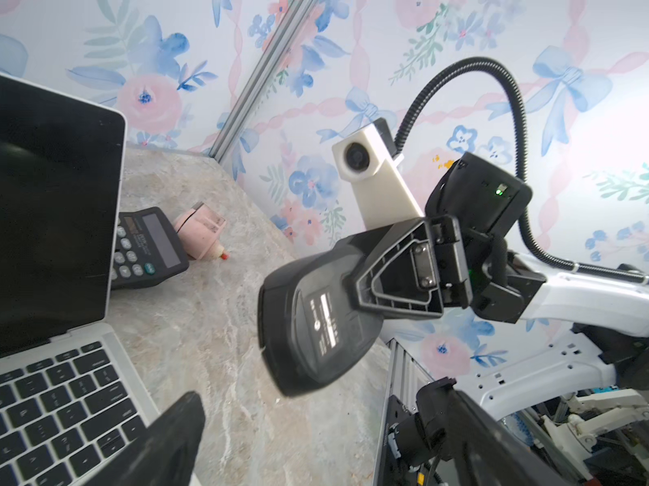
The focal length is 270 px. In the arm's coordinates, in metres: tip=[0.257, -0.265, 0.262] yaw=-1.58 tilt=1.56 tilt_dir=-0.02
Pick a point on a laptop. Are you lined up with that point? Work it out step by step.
Laptop: pixel (49, 403)
Going straight down, the gripper lands: below the picture
Error right in the picture ~ -0.106 m
Error up in the picture ~ 0.086 m
Picture right, in the arm's axes = (cos(yaw), sin(yaw)) = (cos(-1.58), sin(-1.58)) = (-0.009, -1.000)
Picture up, in the arm's axes = (-sin(yaw), cos(yaw)) = (1.000, -0.009)
Move = error right * picture right + error up * picture up = -0.106 * (-0.009, -1.000) + 0.086 * (1.000, -0.009) = (0.087, 0.105) m
Goal = tip + move = (0.257, -0.265) + (0.087, 0.105) = (0.344, -0.160) m
Length of the move = sqrt(0.087**2 + 0.105**2) = 0.136 m
Lined up (within 0.02 m)? 0.136 >= 0.02, so no
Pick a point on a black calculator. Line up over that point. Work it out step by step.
Black calculator: pixel (149, 255)
Going straight down, the gripper lands: below the picture
Error right in the picture ~ -0.132 m
Error up in the picture ~ 0.267 m
Picture right, in the arm's axes = (cos(yaw), sin(yaw)) = (cos(-1.58), sin(-1.58)) = (-0.009, -1.000)
Picture up, in the arm's axes = (-sin(yaw), cos(yaw)) = (1.000, -0.009)
Move = error right * picture right + error up * picture up = -0.132 * (-0.009, -1.000) + 0.267 * (1.000, -0.009) = (0.268, 0.130) m
Goal = tip + move = (0.257, -0.265) + (0.268, 0.130) = (0.525, -0.135) m
Length of the move = sqrt(0.268**2 + 0.130**2) = 0.298 m
Lined up already (within 0.02 m)? 0.298 >= 0.02, so no
